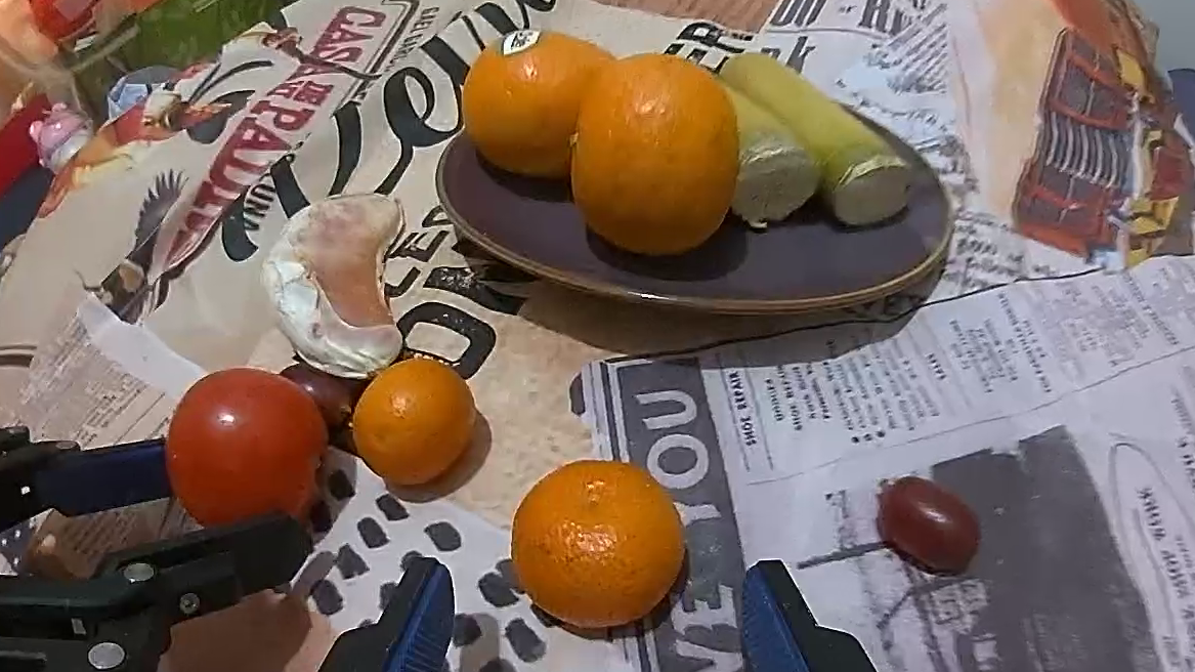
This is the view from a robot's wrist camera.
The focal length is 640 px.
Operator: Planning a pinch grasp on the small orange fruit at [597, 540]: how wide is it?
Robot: 37 millimeters
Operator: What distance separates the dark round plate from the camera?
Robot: 192 millimeters
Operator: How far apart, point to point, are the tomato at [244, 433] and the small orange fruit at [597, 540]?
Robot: 90 millimeters
